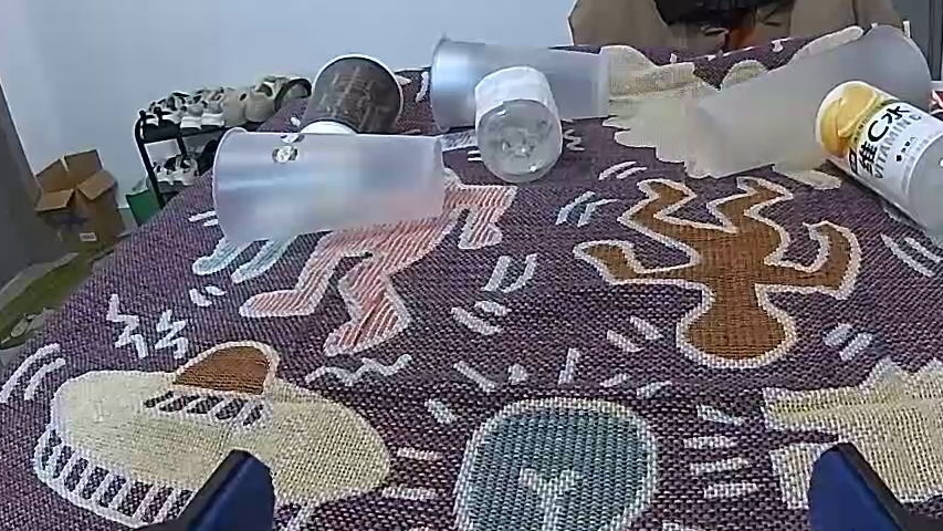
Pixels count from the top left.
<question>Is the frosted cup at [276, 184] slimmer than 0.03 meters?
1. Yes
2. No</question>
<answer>2</answer>
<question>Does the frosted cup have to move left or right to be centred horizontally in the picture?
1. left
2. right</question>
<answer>2</answer>
